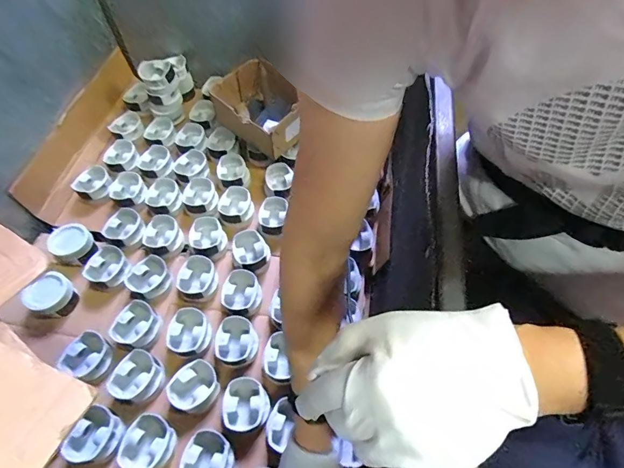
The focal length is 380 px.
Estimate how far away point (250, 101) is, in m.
0.83
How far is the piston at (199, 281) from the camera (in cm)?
72.6
